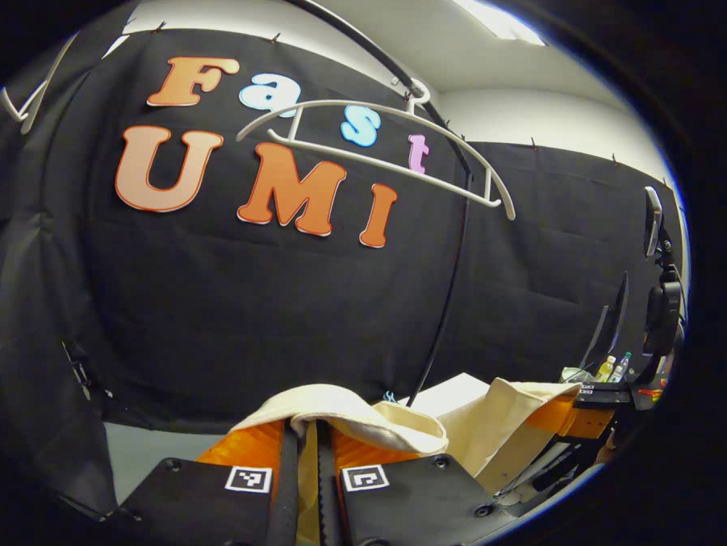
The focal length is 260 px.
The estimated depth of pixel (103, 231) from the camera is 0.44 meters.
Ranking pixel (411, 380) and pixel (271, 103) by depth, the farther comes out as pixel (411, 380).
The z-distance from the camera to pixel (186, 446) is 0.63 meters.
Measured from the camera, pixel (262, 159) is 0.70 meters away.
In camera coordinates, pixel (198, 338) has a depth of 0.68 meters.
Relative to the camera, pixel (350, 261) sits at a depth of 0.96 meters.
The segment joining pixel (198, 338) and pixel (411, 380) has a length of 1.17 meters.
